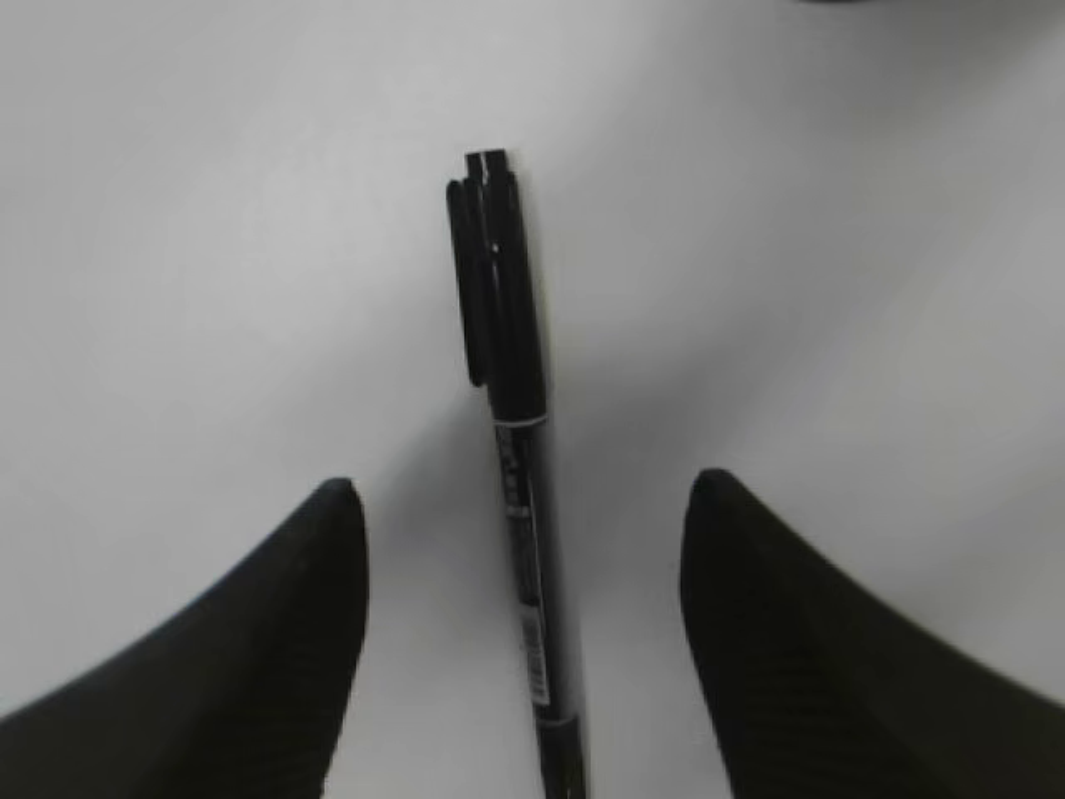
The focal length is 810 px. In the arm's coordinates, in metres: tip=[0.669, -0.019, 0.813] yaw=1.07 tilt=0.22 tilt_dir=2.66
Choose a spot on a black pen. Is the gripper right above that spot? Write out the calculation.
Black pen: pixel (501, 328)
Spot straight below the gripper: (525, 466)
Gap right in the image ≈ -0.004 m
Gap up in the image ≈ 0.026 m
Image right, in the arm's axes = (cos(yaw), sin(yaw)) = (cos(1.07), sin(1.07)) = (0.480, 0.877)
Image up, in the arm's axes = (-sin(yaw), cos(yaw)) = (-0.877, 0.480)
Move = gap right * image right + gap up * image up = -0.004 * (0.480, 0.877) + 0.026 * (-0.877, 0.480) = (-0.025, 0.009) m
New position = tip + move = (0.669, -0.019) + (-0.025, 0.009) = (0.644, -0.010) m
Length of the move = sqrt((-0.025)^2 + 0.009^2) = 0.027 m
Lined up (within 0.02 m)? 0.027 >= 0.02, so no
